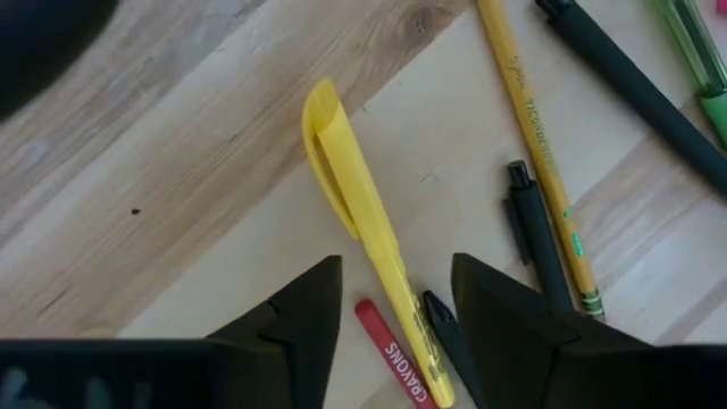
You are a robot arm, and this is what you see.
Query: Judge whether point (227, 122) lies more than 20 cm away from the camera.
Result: Nope
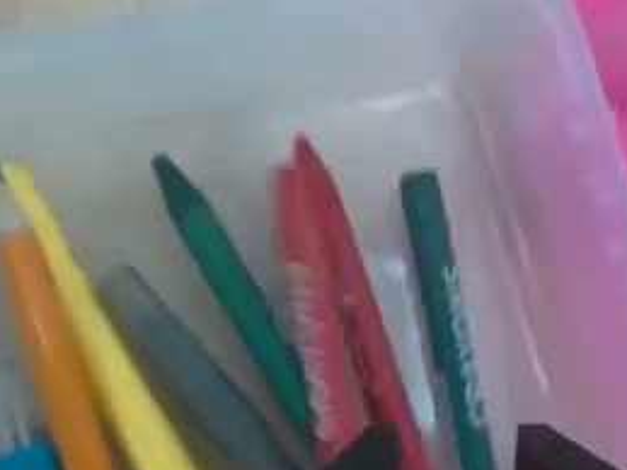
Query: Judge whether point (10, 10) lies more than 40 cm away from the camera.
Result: Nope
